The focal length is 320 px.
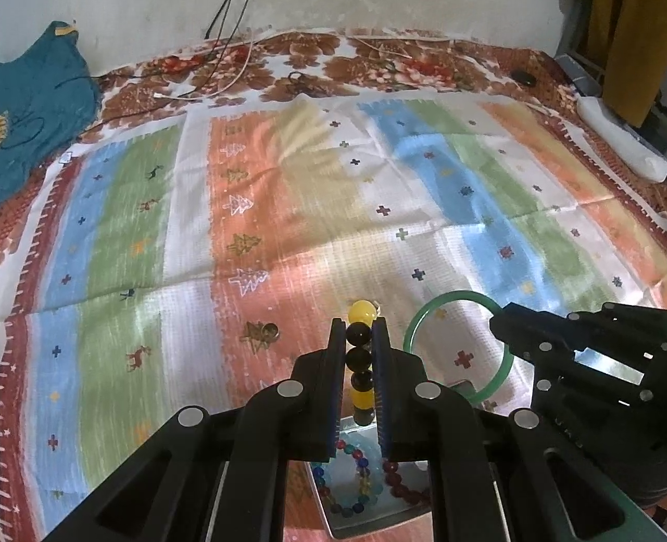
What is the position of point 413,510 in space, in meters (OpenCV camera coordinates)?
(0.064, 0.210, 0.215)

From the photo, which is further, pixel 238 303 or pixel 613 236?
pixel 613 236

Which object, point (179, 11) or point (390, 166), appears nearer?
point (390, 166)

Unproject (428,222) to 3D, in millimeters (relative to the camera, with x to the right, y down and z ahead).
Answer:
(123, -63, 400)

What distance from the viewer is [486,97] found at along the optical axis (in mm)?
717

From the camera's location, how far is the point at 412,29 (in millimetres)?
805

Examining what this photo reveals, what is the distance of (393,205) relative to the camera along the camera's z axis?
43.5cm

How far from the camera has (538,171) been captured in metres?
0.528

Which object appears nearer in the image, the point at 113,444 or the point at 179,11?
the point at 113,444

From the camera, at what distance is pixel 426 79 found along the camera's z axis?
73.1 centimetres

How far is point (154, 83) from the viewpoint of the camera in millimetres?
633

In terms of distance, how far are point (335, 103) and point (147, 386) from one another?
618 millimetres

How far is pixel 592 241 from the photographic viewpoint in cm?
42.0

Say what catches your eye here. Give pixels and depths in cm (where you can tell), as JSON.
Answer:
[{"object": "striped blanket", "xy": [259, 200], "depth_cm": 43.4}, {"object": "dark red bead strand", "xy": [404, 481]}, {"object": "shiny metal tray", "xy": [352, 522], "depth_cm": 20.7}, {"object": "teal garment", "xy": [35, 111]}]

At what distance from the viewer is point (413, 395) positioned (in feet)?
0.250

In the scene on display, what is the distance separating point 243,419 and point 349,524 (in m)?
0.227

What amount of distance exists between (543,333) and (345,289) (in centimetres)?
23.5

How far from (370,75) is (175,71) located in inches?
21.07
